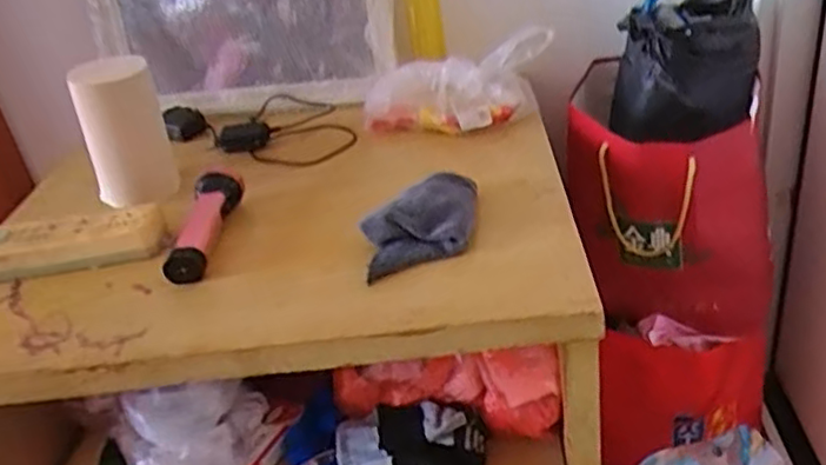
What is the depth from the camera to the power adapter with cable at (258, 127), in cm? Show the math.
Opposite edges: (163, 115), (357, 139)
True size parallel to the image plane ≈ 22.6 cm
Size in pixels = √((357 − 163)² + (139 − 115)²) = 195 px
Focal length ≈ 730 px
Depth = focal length × true size / size in pixels = 730 × 22.6 / 195 = 84.6 cm
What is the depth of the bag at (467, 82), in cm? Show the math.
Opposite edges: (365, 98), (550, 43)
True size parallel to the image plane ≈ 21.3 cm
Size in pixels = √((550 − 365)² + (98 − 43)²) = 193 px
Depth = focal length × true size / size in pixels = 730 × 21.3 / 193 = 80.6 cm
